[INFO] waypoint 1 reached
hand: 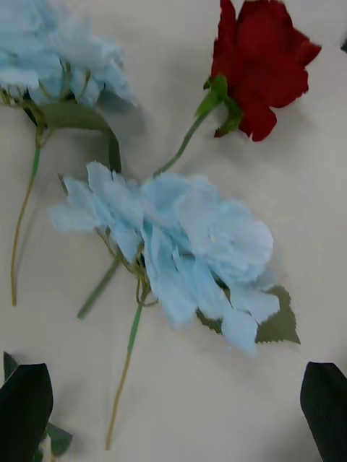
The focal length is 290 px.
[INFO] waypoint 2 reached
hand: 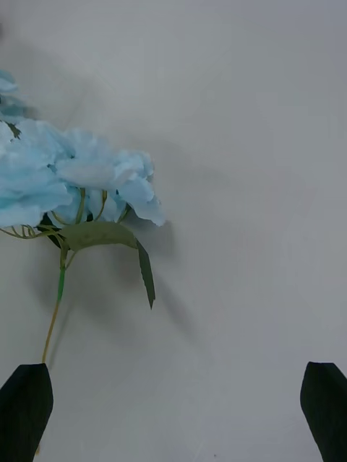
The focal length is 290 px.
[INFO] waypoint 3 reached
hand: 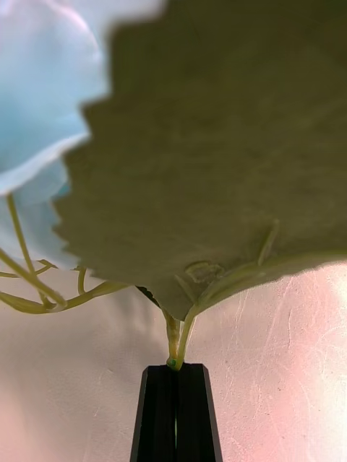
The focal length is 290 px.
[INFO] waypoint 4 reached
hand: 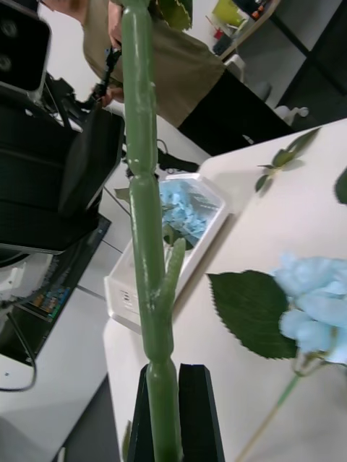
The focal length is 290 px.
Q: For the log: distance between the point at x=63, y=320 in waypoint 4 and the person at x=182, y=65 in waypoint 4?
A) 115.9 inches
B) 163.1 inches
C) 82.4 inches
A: C
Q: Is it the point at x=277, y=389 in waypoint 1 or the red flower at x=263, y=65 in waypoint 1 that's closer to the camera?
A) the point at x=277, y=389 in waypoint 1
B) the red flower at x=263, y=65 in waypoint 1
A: B
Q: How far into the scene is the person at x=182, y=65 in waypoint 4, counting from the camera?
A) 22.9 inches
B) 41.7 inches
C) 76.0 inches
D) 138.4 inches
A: B
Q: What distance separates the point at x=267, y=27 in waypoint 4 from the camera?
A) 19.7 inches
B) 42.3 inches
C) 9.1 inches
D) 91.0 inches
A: D
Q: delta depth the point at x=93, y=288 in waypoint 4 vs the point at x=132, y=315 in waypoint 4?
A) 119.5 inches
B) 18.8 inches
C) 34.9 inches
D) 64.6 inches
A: D
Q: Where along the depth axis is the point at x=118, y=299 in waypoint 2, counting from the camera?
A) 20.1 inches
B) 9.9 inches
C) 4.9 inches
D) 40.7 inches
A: B
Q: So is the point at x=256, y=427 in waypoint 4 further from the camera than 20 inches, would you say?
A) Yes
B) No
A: B
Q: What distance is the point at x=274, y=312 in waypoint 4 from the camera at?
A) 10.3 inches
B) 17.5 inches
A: A
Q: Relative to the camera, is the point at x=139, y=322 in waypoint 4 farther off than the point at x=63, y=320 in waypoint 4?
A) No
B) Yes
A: A
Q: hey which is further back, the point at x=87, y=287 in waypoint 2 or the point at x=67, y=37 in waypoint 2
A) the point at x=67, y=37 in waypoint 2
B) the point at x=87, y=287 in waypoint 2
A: A
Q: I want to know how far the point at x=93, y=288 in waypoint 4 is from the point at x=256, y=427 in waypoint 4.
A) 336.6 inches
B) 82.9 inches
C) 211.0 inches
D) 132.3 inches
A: B
